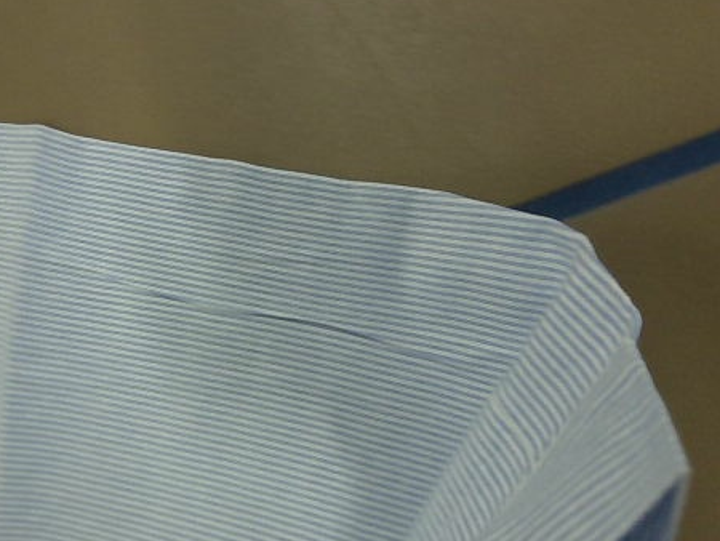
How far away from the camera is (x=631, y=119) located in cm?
23.6

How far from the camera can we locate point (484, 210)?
0.237m

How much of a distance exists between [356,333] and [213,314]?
2.01 inches

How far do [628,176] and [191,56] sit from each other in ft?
0.513

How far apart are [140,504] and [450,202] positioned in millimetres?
148

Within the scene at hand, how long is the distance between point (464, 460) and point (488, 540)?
0.041m

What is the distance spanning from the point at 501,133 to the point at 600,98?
0.107 ft

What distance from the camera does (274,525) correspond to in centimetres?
24.4

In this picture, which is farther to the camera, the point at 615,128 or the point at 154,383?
the point at 154,383

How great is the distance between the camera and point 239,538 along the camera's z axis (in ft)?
0.806

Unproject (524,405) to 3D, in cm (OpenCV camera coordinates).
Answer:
(5.1, 4.2, 22.9)

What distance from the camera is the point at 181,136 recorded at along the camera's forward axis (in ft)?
0.864

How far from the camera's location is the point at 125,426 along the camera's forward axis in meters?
0.257

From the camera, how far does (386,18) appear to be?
25.4 cm

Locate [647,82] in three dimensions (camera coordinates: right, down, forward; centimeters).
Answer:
(9.0, -5.9, 23.6)

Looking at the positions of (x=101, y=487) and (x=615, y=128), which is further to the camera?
(x=101, y=487)

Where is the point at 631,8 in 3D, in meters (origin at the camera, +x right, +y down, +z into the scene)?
(0.086, -0.083, 0.239)

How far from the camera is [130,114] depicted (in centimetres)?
26.8

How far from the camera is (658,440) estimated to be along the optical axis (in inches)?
7.78

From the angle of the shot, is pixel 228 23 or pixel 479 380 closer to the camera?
pixel 479 380

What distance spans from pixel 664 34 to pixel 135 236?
18.9cm
